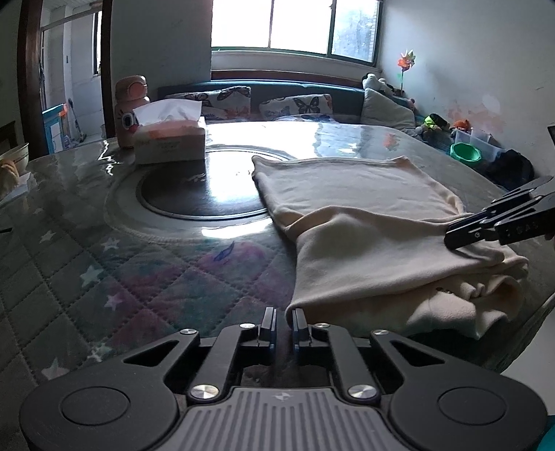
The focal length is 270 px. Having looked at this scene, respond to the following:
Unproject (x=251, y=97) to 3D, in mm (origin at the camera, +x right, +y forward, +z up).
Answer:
(-195, 1868, 958)

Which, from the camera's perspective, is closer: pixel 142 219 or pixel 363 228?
pixel 363 228

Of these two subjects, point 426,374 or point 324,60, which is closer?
point 426,374

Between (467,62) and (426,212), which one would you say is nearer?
(426,212)

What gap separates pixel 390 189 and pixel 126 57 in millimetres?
2079

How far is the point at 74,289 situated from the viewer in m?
0.18

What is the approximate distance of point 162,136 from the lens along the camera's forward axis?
38.5 centimetres

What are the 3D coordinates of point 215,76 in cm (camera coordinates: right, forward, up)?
(-53.0, 202.1, 127.9)

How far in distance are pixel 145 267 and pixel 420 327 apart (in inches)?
8.56

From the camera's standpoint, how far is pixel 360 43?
2652 mm

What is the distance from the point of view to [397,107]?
2158 millimetres

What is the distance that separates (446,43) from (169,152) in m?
2.81

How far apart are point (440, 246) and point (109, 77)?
222.1 centimetres

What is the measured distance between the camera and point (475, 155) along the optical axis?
1589mm

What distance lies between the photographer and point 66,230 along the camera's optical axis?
24.4 centimetres

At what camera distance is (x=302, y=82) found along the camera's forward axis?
206.6 cm

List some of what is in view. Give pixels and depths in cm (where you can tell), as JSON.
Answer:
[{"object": "cream garment", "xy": [355, 211], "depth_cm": 24.1}, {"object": "tissue box", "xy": [169, 145], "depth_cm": 39.7}, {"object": "pink bottle", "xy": [129, 112]}, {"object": "round dark inset", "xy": [202, 196], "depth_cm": 32.4}]

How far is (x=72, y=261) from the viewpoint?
0.20m
